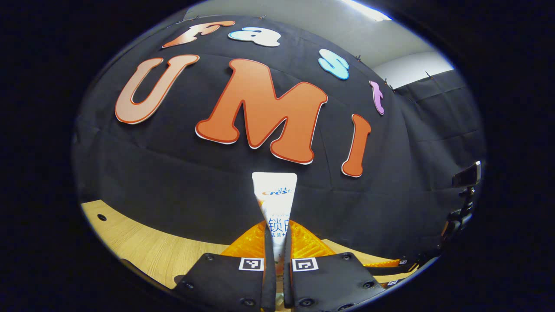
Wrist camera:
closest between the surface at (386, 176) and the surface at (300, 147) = The surface at (300, 147).
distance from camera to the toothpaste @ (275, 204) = 11 cm.
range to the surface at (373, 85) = 64 cm.
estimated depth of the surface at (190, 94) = 31 cm.
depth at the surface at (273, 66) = 40 cm.
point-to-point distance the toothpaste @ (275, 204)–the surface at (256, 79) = 44 cm.
